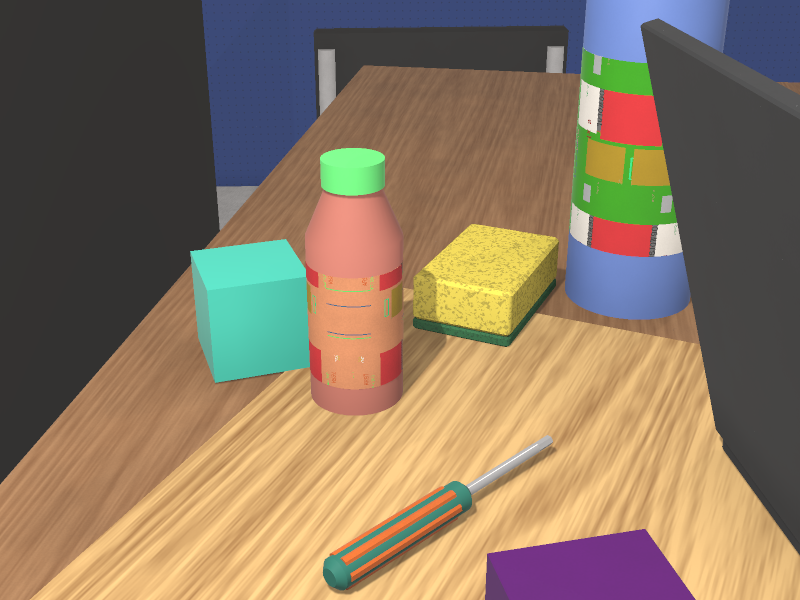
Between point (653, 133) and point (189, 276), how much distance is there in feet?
0.983

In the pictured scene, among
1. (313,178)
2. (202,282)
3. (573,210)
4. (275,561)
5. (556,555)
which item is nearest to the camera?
(556,555)

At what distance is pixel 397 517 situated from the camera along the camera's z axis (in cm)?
42.1

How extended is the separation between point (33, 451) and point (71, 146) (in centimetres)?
49.0

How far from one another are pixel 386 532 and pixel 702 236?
170 mm

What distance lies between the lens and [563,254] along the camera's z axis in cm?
70.3

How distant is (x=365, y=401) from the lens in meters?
0.514

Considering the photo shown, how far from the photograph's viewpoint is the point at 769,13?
342.3cm

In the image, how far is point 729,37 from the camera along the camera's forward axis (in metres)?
3.449

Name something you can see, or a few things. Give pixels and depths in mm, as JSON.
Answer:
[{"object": "bottle", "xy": [354, 287], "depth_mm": 487}, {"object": "cube", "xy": [251, 309], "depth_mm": 535}]

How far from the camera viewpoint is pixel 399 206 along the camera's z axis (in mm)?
785

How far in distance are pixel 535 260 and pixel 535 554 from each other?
0.289m

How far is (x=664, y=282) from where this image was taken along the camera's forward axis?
607 millimetres

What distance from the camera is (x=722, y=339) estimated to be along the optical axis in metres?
0.432

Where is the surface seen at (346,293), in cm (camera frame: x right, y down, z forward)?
(-2.5, -0.3, 48.8)

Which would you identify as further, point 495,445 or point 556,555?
point 495,445

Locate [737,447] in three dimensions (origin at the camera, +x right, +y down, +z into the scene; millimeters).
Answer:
(149, 65, 463)

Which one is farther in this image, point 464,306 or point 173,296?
point 173,296
